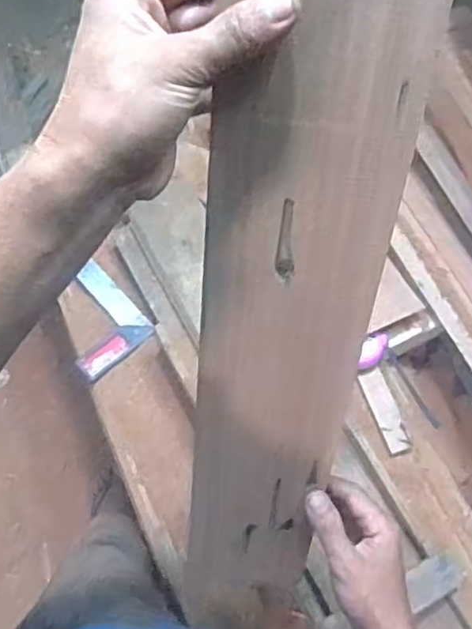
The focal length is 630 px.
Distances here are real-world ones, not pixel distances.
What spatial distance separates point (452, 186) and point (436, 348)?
270mm

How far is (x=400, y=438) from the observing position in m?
0.881

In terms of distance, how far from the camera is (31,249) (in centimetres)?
30.3

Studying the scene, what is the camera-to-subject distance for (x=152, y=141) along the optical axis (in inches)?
11.56

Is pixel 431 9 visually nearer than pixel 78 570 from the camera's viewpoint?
Yes

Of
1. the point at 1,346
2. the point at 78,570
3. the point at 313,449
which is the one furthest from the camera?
the point at 78,570

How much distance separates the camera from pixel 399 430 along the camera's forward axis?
884 mm

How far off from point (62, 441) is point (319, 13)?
138.9cm

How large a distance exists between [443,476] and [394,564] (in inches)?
16.09

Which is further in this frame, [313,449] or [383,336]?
[383,336]

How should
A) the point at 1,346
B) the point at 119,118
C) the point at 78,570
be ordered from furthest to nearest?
the point at 78,570 → the point at 1,346 → the point at 119,118

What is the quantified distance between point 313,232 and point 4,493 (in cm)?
135.1

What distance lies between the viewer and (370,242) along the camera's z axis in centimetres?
37.0

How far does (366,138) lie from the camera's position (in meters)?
0.333

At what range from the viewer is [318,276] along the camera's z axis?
0.387 meters

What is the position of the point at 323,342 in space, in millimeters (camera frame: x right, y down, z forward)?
(59, 19, 416)

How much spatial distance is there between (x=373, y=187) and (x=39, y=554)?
1.357 metres

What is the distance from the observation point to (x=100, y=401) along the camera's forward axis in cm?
91.4

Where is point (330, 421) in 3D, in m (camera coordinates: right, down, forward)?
(0.070, 0.080, 0.465)

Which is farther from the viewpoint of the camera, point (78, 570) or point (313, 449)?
point (78, 570)

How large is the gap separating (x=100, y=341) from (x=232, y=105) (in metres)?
0.670

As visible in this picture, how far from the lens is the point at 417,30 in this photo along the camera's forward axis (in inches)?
11.84

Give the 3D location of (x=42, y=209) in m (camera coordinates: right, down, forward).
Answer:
(-0.090, -0.049, 0.294)
